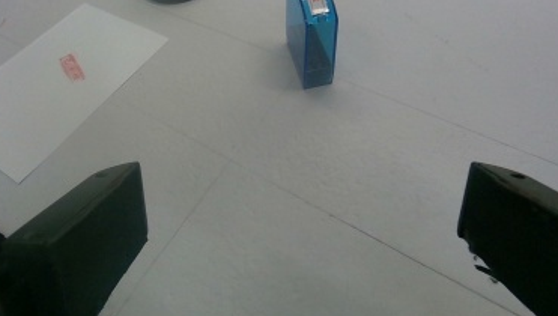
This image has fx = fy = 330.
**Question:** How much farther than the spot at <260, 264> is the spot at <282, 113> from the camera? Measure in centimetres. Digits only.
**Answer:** 4.6

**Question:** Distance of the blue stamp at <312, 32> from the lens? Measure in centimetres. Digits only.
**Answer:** 18.7

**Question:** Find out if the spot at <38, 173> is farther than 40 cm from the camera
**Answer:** no

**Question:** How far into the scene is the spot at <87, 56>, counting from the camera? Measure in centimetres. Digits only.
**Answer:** 25.5

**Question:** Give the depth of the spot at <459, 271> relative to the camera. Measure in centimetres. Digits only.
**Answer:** 16.5

